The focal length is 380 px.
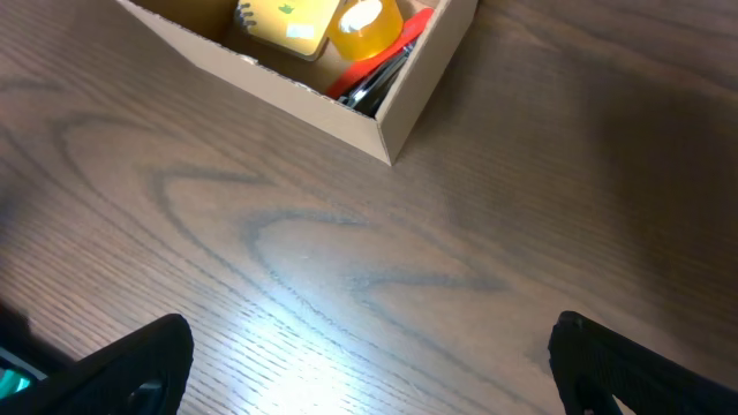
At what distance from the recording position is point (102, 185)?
32.0cm

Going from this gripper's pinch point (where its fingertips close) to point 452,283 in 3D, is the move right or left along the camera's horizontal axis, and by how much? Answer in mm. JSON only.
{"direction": "right", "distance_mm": 64}

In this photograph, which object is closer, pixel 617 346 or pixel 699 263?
pixel 617 346

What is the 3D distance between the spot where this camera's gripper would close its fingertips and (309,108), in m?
0.180

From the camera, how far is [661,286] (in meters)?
0.254

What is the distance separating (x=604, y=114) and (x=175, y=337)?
0.996 feet

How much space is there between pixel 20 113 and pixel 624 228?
1.686 feet

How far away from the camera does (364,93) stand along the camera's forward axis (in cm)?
28.0

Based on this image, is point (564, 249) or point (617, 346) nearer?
point (617, 346)

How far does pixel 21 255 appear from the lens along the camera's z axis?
0.323 m

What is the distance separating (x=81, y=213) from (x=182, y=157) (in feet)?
0.341

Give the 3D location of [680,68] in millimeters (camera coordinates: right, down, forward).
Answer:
(229, -100, 269)

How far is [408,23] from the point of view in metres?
0.273

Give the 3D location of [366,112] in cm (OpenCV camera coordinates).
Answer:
(0.0, -7.0, 28.1)

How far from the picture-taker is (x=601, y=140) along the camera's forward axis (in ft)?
0.888

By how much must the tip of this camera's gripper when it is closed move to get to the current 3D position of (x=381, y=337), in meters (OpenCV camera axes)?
(0.012, 0.062, 0.181)

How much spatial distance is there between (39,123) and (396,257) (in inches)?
13.42

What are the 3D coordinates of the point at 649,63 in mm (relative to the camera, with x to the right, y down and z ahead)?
(209, -104, 272)

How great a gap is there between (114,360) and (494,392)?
25.7 centimetres

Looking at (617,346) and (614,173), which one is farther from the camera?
(614,173)

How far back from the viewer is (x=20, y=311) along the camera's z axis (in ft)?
1.042

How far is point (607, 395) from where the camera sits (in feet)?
0.237

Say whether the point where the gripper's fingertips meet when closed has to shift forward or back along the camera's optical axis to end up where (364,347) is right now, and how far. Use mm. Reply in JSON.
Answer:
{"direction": "forward", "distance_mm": 181}

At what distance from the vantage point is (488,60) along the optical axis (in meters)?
0.288

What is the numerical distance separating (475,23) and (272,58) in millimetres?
166
